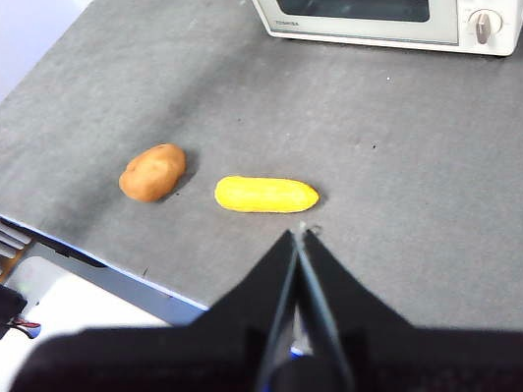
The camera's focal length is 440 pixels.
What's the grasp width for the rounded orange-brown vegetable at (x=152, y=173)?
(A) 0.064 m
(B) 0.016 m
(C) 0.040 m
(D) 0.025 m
(A) 0.064 m
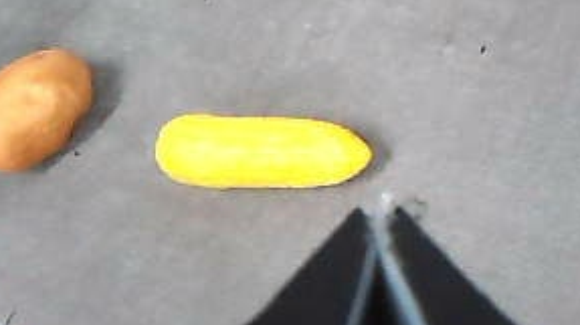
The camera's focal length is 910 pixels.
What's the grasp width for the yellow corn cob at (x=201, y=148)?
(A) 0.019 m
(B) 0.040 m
(B) 0.040 m
